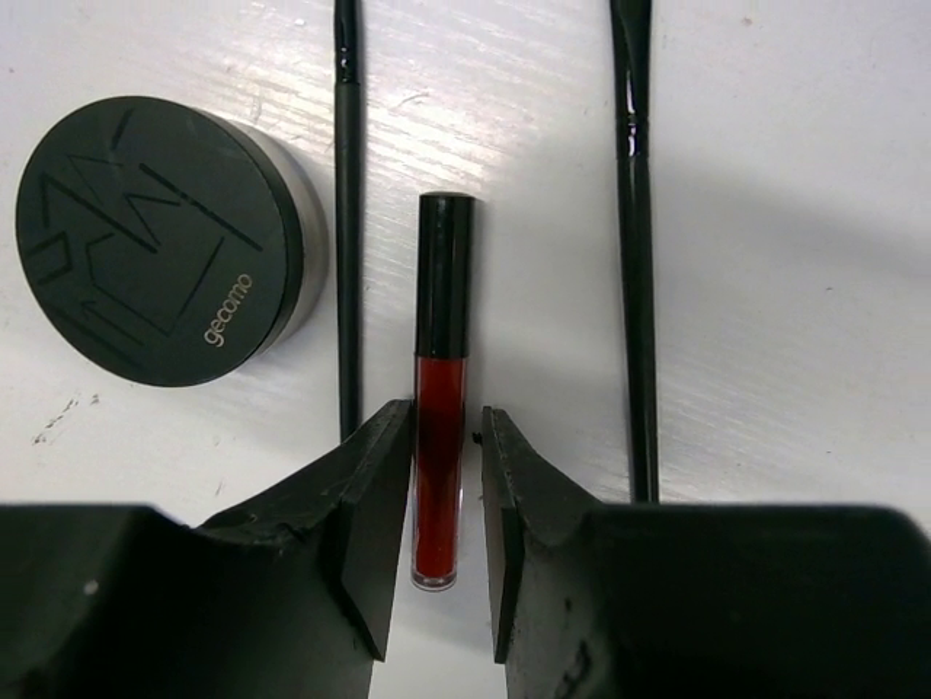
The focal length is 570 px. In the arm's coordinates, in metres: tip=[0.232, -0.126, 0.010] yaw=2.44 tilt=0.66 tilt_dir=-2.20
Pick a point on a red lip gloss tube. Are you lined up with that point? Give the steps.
Red lip gloss tube: at (440, 322)
Going straight down, the gripper lands at: (442, 418)
Error right in the picture: about 0.000 m
Error up in the picture: about 0.026 m
Picture right, in the arm's axes = (cos(yaw), sin(yaw)) = (cos(2.44), sin(2.44)) = (-0.764, 0.645)
Picture up, in the arm's axes = (-sin(yaw), cos(yaw)) = (-0.645, -0.764)
Move = error right * picture right + error up * picture up = 0.000 * (-0.764, 0.645) + 0.026 * (-0.645, -0.764) = (-0.017, -0.020) m
Goal = tip + move = (0.232, -0.126) + (-0.017, -0.020) = (0.215, -0.146) m
Distance to move = sqrt((-0.017)^2 + (-0.020)^2) = 0.026 m
Lined up (within 0.02 m)? 0.026 >= 0.02, so no
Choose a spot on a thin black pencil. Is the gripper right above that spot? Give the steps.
Thin black pencil: at (346, 248)
Going straight down, the gripper lands at: (442, 418)
Error right in the picture: about -0.024 m
Error up in the picture: about 0.044 m
Picture right, in the arm's axes = (cos(yaw), sin(yaw)) = (cos(2.44), sin(2.44)) = (-0.764, 0.645)
Picture up, in the arm's axes = (-sin(yaw), cos(yaw)) = (-0.645, -0.764)
Move = error right * picture right + error up * picture up = -0.024 * (-0.764, 0.645) + 0.044 * (-0.645, -0.764) = (-0.010, -0.049) m
Goal = tip + move = (0.232, -0.126) + (-0.010, -0.049) = (0.222, -0.175) m
Distance to move = sqrt((-0.010)^2 + (-0.049)^2) = 0.050 m
Lined up (within 0.02 m)? 0.050 >= 0.02, so no
